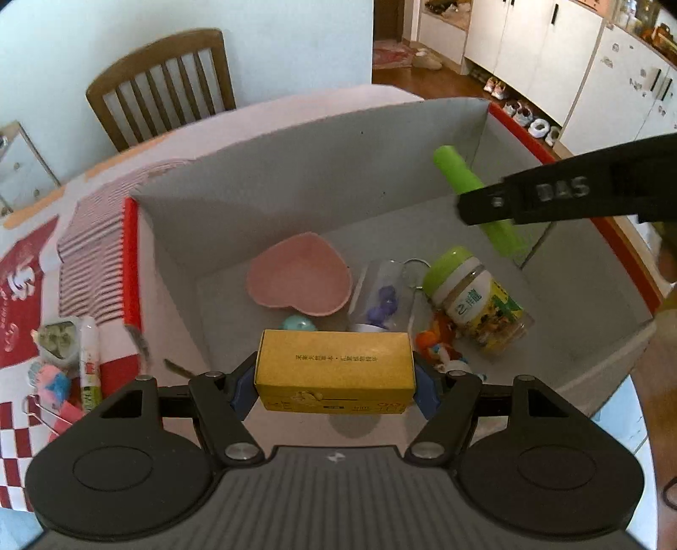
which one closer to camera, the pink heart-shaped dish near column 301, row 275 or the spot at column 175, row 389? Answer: The spot at column 175, row 389
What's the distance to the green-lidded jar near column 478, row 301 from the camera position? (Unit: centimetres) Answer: 19.0 centimetres
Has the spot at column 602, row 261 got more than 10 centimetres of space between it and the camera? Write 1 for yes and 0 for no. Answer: 1
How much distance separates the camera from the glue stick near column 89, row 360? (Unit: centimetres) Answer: 19.8 centimetres
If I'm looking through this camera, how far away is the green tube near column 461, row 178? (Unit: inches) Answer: 6.6 inches
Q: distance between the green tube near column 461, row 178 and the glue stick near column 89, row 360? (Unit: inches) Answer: 12.0 inches
